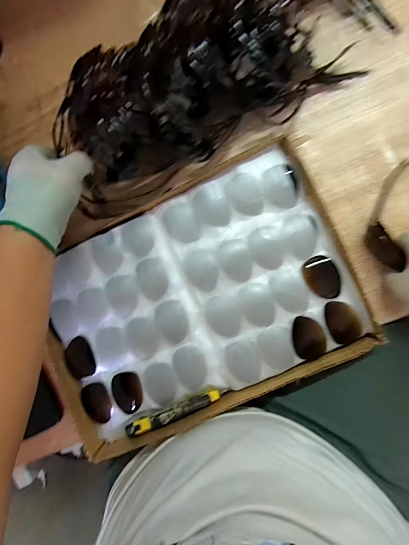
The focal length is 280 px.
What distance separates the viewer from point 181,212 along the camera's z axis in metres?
0.412

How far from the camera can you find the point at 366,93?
0.415 m

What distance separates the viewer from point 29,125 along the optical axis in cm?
46.9

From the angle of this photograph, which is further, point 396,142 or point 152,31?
point 396,142

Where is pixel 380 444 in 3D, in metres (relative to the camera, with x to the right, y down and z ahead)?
(0.224, 0.219, 0.360)

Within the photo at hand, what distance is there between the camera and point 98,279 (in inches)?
16.55

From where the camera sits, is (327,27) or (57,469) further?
(57,469)

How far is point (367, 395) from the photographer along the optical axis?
0.383m

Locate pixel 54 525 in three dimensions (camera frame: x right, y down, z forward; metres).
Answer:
(-0.378, 0.637, 0.714)

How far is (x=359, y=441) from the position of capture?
0.365 meters

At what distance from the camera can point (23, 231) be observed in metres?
0.267

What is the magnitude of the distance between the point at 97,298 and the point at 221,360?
0.666ft

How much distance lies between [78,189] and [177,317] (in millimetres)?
210

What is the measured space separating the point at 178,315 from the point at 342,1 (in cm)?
50.9

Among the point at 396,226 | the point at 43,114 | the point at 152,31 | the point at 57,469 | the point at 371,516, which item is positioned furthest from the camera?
the point at 57,469

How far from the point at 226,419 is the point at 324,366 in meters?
0.144

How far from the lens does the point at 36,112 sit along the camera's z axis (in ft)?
1.513

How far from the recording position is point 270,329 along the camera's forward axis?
0.392 m

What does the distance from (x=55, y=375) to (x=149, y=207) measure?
0.292m

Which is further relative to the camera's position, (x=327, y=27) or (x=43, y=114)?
(x=43, y=114)

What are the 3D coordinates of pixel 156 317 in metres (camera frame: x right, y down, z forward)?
(-0.070, 0.066, 0.413)

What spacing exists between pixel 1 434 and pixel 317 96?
0.551 m

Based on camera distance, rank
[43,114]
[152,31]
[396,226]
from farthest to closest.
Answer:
[43,114] → [396,226] → [152,31]
